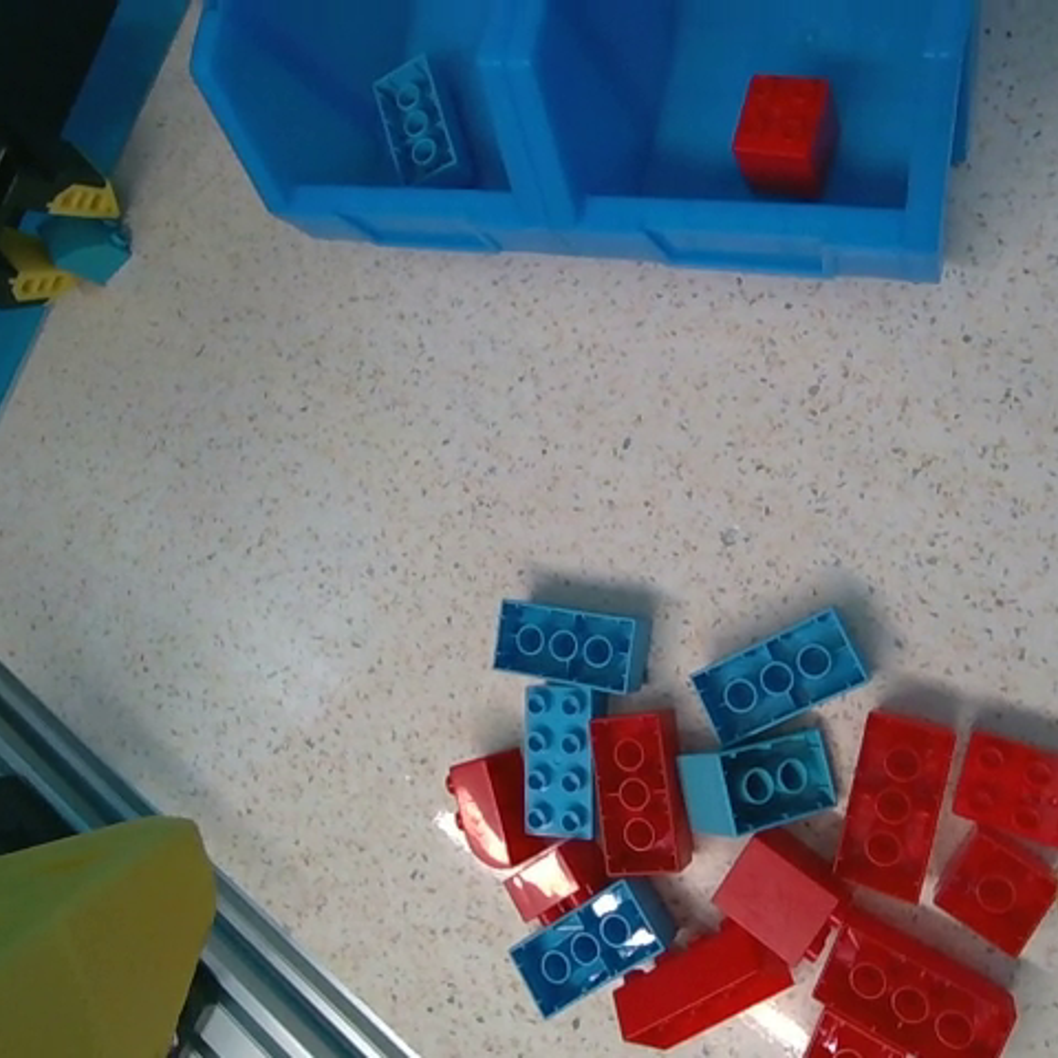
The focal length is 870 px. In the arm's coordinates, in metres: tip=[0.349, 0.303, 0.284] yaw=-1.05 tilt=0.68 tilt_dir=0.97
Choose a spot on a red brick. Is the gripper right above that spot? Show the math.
Red brick: pixel (783, 128)
Spot straight below the gripper: (859, 711)
Gap right in the picture ~ -0.013 m
Gap up in the picture ~ 0.225 m
Picture right, in the arm's axes = (cos(yaw), sin(yaw)) = (cos(-1.05), sin(-1.05)) = (0.498, -0.867)
Picture up, in the arm's axes = (-sin(yaw), cos(yaw)) = (0.867, 0.498)
Move = gap right * picture right + gap up * picture up = -0.013 * (0.498, -0.867) + 0.225 * (0.867, 0.498) = (0.189, 0.123) m
New position = tip + move = (0.349, 0.303) + (0.189, 0.123) = (0.538, 0.426) m
Distance to move = sqrt(0.189**2 + 0.123**2) = 0.225 m
Lined up (within 0.02 m)? 0.225 >= 0.02, so no
